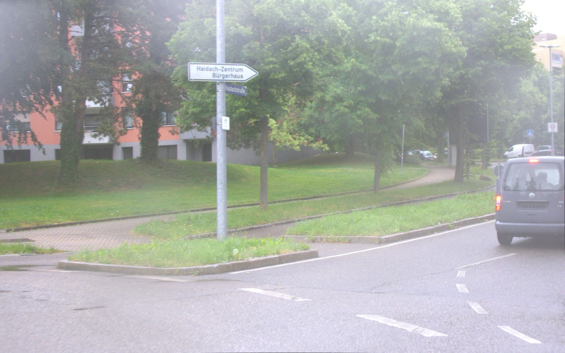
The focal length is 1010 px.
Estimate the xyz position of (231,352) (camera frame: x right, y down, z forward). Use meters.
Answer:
(-0.41, 1.49, 8.40)

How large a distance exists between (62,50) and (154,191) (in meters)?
6.90

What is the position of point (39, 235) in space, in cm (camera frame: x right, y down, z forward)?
(-665, 172, 2783)

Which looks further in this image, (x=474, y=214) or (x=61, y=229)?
(x=61, y=229)

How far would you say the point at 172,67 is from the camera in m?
40.2

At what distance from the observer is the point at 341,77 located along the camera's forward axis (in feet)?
131

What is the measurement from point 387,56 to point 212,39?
8656 millimetres

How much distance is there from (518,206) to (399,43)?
1859 cm

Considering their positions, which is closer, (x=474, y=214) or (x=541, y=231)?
(x=541, y=231)

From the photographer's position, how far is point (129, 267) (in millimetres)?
16447

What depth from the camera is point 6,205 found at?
116ft

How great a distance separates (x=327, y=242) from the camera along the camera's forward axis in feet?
75.2

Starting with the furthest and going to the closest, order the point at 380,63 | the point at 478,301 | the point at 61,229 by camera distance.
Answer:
the point at 380,63, the point at 61,229, the point at 478,301

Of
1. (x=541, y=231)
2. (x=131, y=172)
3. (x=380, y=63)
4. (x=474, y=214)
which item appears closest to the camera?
(x=541, y=231)

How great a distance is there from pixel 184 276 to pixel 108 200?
22.3m

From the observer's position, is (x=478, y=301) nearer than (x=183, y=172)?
Yes

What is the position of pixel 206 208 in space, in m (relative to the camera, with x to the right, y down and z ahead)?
(-2.65, 1.27, 36.03)

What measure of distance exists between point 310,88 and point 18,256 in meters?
13.6

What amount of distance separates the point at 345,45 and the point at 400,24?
5.02 m

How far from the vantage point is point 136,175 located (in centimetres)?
4651

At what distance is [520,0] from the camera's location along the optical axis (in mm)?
47726

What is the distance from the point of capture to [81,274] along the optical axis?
1661 centimetres

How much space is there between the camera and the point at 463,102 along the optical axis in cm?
4608
